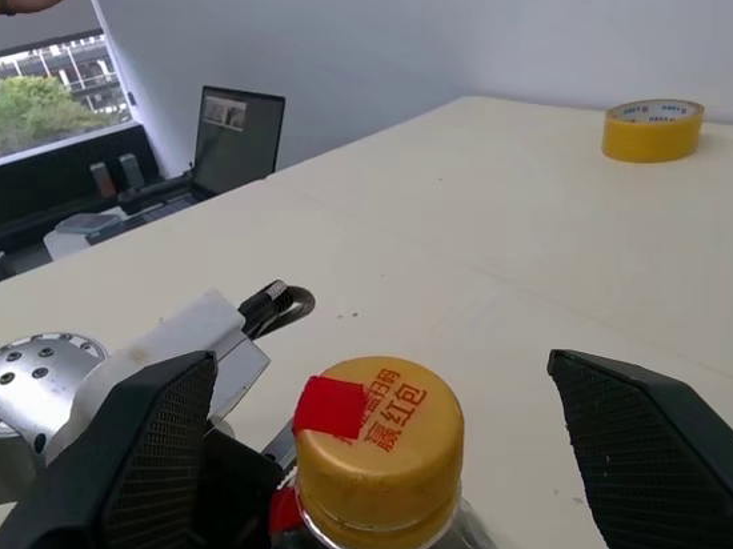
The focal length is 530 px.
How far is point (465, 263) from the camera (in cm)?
42.8
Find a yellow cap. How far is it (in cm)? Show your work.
Pixel: (379, 491)
Edges: (297, 457), (461, 457)
Apparent size = 461 - 297 = 164 px
Actual size: about 2.7 cm
Depth = focal length * actual size / apparent size = 530 * 2.7 / 164 = 8.7 cm
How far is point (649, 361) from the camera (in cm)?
30.4
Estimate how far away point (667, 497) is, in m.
0.070
